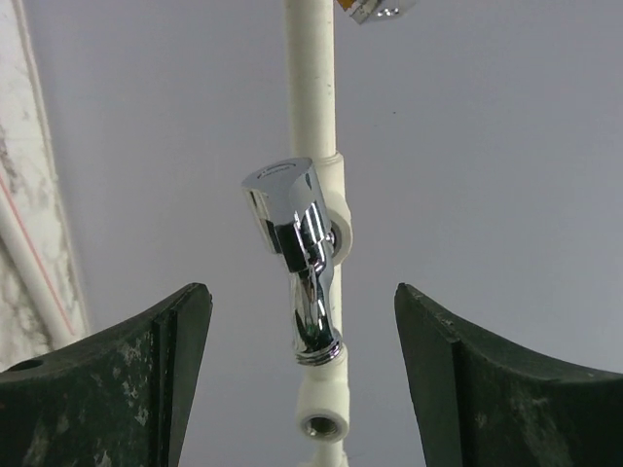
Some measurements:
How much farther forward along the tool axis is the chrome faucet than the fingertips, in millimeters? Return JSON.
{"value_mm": 16}

